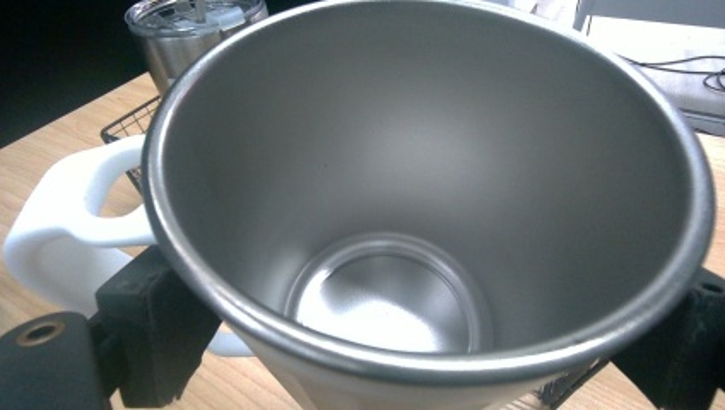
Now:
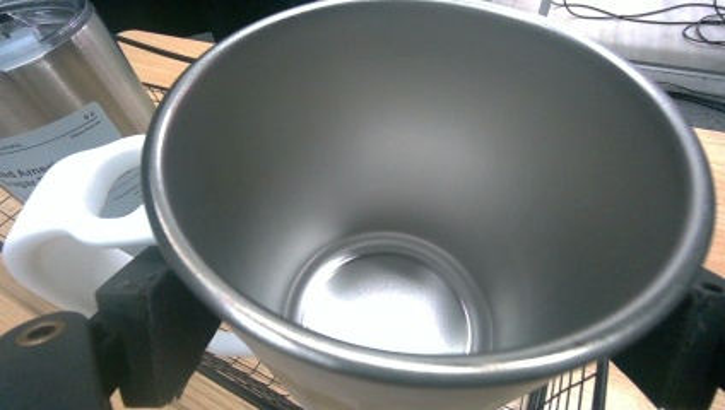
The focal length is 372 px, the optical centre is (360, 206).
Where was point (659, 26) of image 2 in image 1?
[680, 74]
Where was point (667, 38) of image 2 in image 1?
[688, 86]
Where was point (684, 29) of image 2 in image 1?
[705, 79]
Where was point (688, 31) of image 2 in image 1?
[708, 80]
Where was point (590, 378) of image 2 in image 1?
hidden
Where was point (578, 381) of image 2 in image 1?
hidden
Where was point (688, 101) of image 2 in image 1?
hidden
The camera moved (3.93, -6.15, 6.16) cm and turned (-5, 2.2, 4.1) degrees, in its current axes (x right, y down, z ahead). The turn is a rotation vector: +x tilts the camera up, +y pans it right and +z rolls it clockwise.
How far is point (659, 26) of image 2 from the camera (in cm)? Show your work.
Same point in image 1: (680, 74)
Lens distortion: small
Without the rotation = (680, 74) rotated by (5, -2.2, -4.1) degrees = (656, 19)
Shift in y = 19 - 26 = -7 px, too small to triangulate
Depth by eye ≈ 154.0 cm
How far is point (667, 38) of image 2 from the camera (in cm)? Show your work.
Same point in image 1: (688, 86)
Lens distortion: small
Without the rotation = (688, 86) rotated by (5, -2.2, -4.1) degrees = (664, 31)
Shift in y = 31 - 38 = -7 px, too small to triangulate
Depth by eye ≈ 148.4 cm
